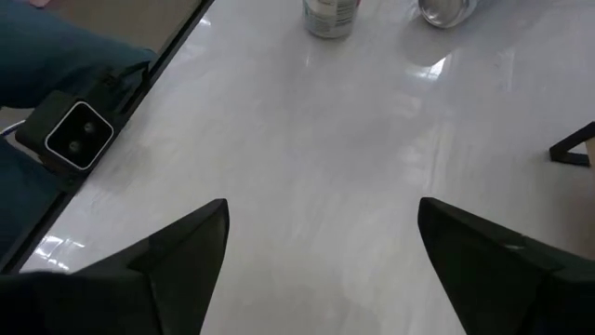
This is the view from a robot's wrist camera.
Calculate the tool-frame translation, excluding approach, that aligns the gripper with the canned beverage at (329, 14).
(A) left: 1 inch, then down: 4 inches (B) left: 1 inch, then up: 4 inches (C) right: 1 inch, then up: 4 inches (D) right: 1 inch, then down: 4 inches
(C) right: 1 inch, then up: 4 inches
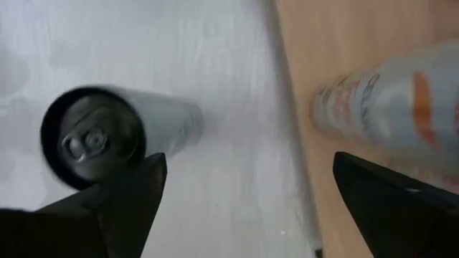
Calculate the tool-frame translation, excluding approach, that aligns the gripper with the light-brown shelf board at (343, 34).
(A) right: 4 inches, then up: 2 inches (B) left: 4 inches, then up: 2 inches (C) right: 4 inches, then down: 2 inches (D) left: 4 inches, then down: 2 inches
(A) right: 4 inches, then up: 2 inches
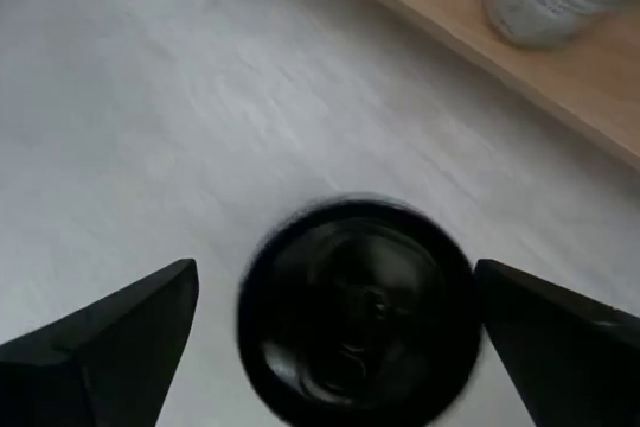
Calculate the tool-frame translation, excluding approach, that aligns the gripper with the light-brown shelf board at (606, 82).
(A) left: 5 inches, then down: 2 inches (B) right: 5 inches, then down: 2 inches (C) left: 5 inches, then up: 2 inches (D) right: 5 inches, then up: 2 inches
(D) right: 5 inches, then up: 2 inches
